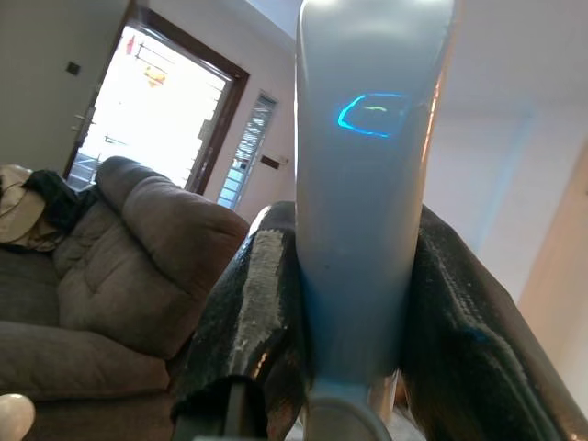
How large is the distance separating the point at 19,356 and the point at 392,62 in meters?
1.00

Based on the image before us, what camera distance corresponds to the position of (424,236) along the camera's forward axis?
6.4cm

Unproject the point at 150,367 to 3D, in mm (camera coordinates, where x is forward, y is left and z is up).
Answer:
(854, 331, -349)

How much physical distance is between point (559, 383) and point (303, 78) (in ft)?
0.22

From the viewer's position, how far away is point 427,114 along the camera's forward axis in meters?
0.06

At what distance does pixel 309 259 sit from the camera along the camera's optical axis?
0.208ft

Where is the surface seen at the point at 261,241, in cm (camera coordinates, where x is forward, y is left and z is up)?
(6.7, 0.6, -0.4)

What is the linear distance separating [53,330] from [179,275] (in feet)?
1.07

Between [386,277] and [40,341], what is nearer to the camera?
[386,277]

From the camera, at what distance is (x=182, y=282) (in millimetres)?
876

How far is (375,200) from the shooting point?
59 millimetres

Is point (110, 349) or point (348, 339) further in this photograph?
point (110, 349)

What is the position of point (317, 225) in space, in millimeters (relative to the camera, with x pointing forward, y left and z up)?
(62, -4, -2)

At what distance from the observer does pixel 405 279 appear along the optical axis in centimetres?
6.4

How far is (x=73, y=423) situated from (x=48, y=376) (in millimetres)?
114

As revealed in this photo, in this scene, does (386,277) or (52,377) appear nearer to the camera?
(386,277)

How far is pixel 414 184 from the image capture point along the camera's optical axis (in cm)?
6.0

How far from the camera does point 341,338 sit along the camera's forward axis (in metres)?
0.07

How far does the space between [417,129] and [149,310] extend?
916mm

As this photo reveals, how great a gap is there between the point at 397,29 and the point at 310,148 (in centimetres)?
2.5

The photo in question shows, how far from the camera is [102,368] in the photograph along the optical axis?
0.81 m
